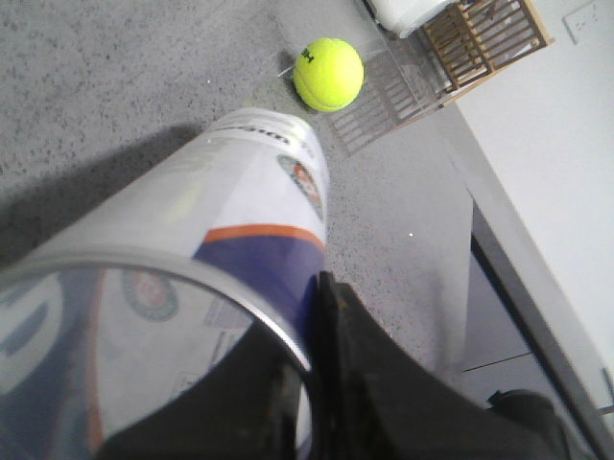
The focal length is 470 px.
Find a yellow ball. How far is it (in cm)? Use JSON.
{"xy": [329, 74], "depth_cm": 42.1}
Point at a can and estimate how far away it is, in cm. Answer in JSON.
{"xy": [135, 299], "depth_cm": 14.2}
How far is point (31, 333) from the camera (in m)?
0.123
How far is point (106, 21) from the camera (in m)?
0.268
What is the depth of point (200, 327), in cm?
14.6
